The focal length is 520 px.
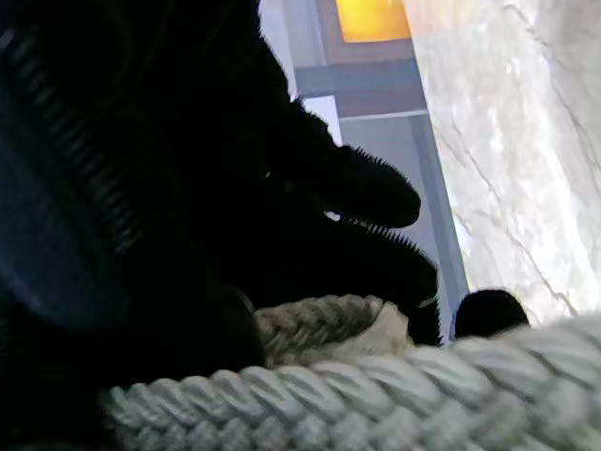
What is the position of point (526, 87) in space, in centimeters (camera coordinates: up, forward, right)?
(7.7, 31.1, 12.8)

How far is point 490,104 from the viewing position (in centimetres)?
36.1

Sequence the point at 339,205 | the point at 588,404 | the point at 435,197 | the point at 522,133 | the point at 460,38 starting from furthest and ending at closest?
the point at 435,197
the point at 460,38
the point at 522,133
the point at 339,205
the point at 588,404

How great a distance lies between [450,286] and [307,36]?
261 millimetres

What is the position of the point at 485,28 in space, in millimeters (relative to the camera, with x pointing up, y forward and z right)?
(125, 351, 117)

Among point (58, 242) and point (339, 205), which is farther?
point (339, 205)

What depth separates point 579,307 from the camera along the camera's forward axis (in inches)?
11.24

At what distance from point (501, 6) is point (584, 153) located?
0.379 feet

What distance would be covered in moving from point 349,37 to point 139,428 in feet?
1.60

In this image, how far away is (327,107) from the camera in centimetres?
48.4

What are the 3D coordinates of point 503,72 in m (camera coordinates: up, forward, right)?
(0.092, 0.335, 0.124)

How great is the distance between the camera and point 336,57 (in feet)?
1.63

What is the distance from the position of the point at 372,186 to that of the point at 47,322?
0.10 meters

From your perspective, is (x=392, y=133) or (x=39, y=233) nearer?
(x=39, y=233)

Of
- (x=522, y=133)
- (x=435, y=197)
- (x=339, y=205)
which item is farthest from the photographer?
(x=435, y=197)

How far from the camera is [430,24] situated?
0.45 m

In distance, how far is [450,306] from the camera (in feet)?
1.47

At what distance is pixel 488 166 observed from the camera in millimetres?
378

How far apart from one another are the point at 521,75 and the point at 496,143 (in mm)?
55

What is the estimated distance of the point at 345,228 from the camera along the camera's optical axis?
0.12 meters

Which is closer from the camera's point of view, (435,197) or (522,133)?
(522,133)

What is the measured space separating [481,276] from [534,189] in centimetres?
11.9

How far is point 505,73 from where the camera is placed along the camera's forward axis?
1.091ft
